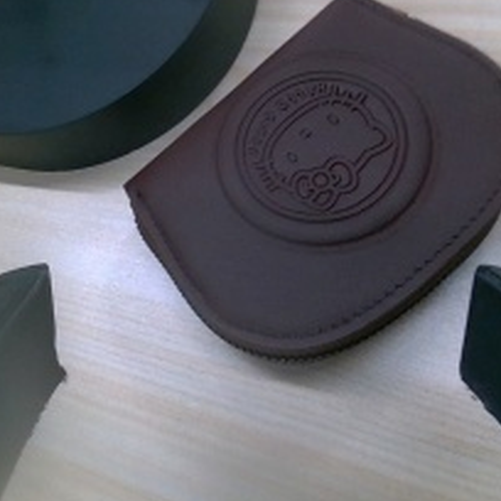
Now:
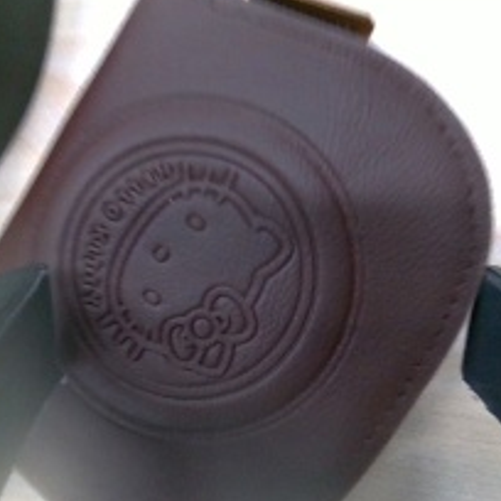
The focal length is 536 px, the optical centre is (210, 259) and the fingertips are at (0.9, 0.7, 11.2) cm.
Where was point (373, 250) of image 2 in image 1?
[446, 151]
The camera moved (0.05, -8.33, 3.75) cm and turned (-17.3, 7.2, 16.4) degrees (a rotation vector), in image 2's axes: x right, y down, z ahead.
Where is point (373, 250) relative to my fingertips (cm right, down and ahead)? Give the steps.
Match in image 1: (446, 151)
Lens distortion: small
Corrected for the turn = (446, 151) rotated by (17.3, -7.2, -16.4) degrees = (328, -85)
Shift in y = -85 - 250 = -335 px
Pixels from centre = -85 - 259 = -344 px
Depth = (focal length * move down - pixels from centre * move ahead) / shift = (536 * (-8.33) - (-344) * 3.75) / (-335) = (-4464.88 - (-1290)) / (-335) = -3174.88 / (-335) = 9.5 cm
Right of the camera = (x - centre x) * depth / focal length = (373 - 210) * 9.5 / 536 = 2.9 cm
Down from the camera = (y - centre y) * depth / focal length = (250 - 259) * 9.5 / 536 = -0.2 cm
From the fingertips = (right, down, depth) - fingertips = (2.9, -0.2, 9.5) - (0.9, 0.7, 11.2) = (2.0, -0.9, -1.7) cm
Between the fingers? maybe
